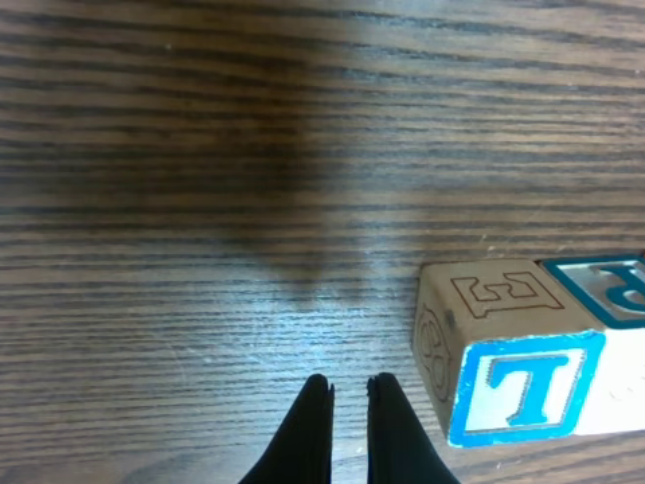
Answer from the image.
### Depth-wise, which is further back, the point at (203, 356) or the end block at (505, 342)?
point at (203, 356)

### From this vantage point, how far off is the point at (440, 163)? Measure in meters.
0.096

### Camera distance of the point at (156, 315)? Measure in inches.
4.2

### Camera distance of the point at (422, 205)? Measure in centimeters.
10.0

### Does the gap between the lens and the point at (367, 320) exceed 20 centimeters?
no

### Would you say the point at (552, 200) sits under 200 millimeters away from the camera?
yes

